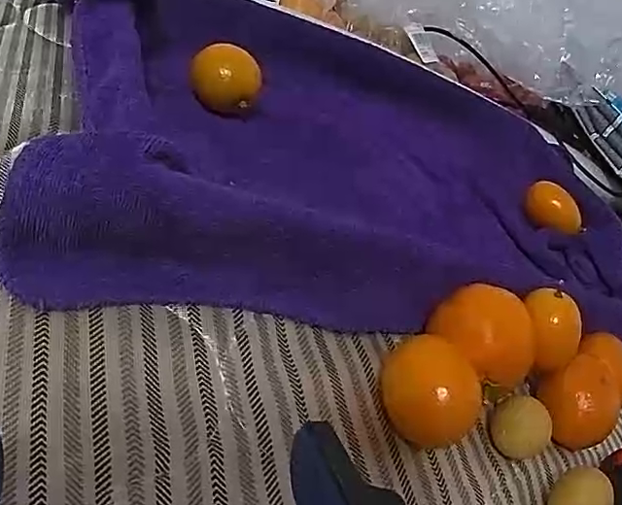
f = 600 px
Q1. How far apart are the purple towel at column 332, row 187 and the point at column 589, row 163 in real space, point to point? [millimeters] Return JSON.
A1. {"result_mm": 370}

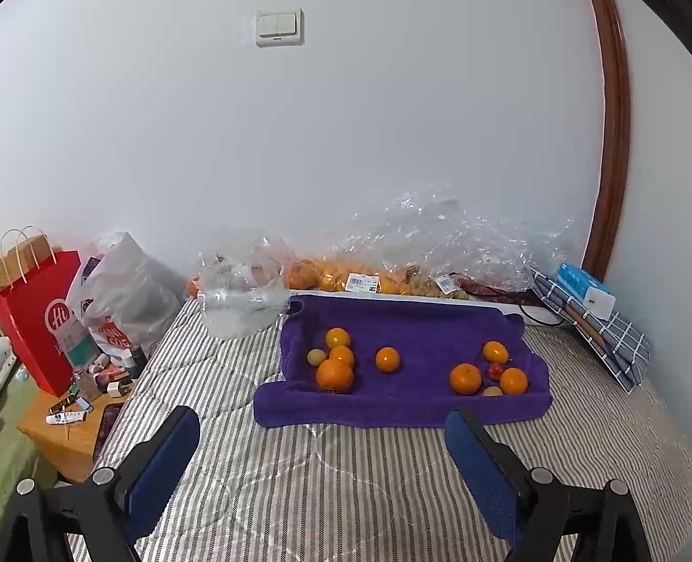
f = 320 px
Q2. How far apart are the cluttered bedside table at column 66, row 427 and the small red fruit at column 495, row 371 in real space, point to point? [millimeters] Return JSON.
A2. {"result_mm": 784}

